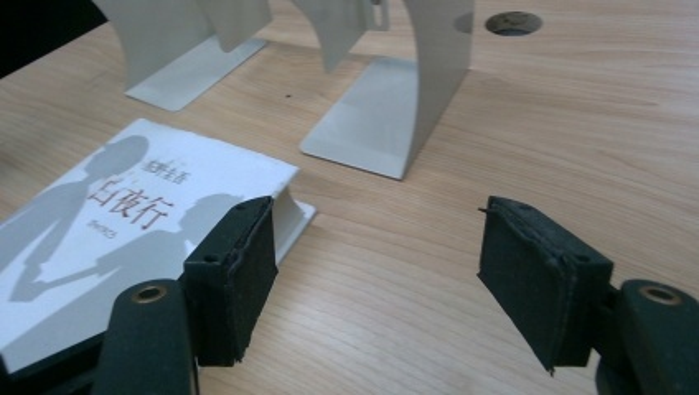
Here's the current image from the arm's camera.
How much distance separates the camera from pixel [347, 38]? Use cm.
29.1 centimeters
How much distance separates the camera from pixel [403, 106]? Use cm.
27.1 centimeters
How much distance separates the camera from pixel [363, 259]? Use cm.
19.6 centimeters
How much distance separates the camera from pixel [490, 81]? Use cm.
27.6 centimeters
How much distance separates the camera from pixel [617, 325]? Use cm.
6.3 centimeters
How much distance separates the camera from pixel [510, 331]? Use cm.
16.0 centimeters
